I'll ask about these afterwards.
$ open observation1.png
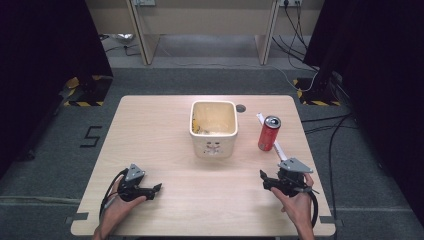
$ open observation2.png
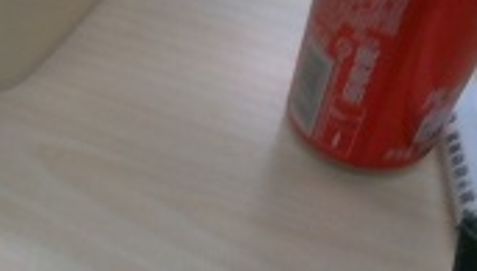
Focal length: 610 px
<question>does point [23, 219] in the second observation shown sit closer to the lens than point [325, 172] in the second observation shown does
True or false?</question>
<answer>true</answer>
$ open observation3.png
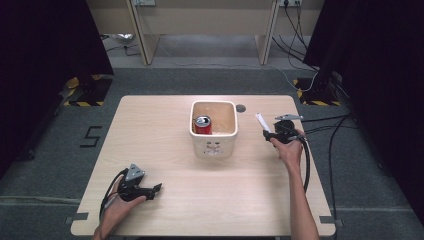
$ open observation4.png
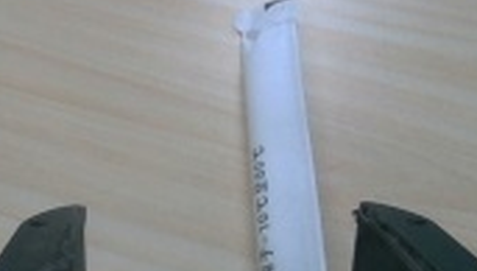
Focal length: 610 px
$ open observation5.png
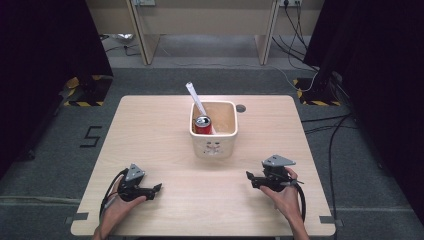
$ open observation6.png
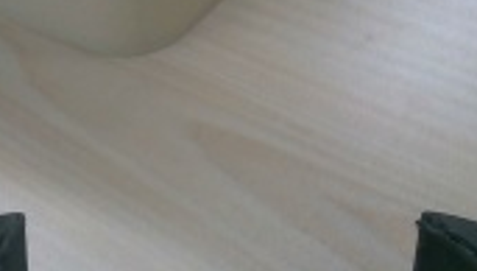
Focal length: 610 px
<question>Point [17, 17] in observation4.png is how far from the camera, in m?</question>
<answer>0.228 m</answer>
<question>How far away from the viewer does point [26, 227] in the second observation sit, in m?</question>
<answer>0.192 m</answer>
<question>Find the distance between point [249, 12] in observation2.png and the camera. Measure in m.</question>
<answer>0.292 m</answer>
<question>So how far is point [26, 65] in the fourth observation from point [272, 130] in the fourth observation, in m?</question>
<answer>0.091 m</answer>
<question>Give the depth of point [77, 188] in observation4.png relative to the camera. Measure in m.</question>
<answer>0.184 m</answer>
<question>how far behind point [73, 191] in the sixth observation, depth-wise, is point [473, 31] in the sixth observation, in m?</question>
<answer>0.053 m</answer>
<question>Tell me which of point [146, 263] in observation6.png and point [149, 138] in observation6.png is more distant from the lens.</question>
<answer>point [149, 138] in observation6.png</answer>
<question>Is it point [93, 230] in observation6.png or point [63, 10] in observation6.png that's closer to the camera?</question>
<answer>point [93, 230] in observation6.png</answer>
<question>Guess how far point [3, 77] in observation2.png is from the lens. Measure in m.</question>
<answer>0.229 m</answer>
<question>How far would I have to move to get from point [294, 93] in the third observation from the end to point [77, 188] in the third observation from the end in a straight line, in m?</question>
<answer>0.076 m</answer>
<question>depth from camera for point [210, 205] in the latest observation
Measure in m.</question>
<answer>0.167 m</answer>
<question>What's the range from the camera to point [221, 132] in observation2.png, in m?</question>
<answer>0.235 m</answer>
